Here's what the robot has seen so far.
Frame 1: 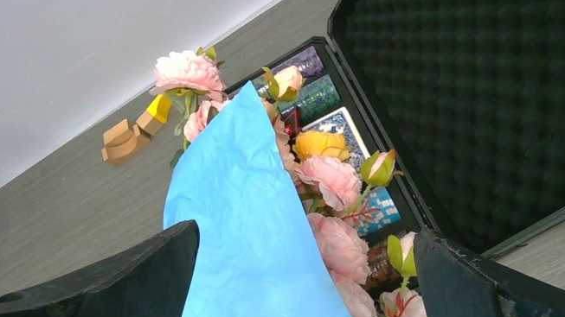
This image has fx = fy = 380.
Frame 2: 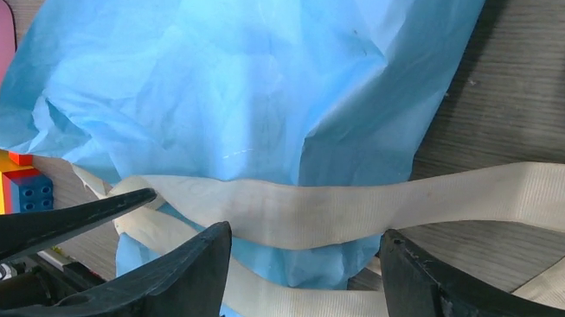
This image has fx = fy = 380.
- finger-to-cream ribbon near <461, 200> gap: 6.7 cm
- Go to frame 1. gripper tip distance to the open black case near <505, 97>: 24.0 cm
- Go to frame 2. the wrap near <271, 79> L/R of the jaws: left
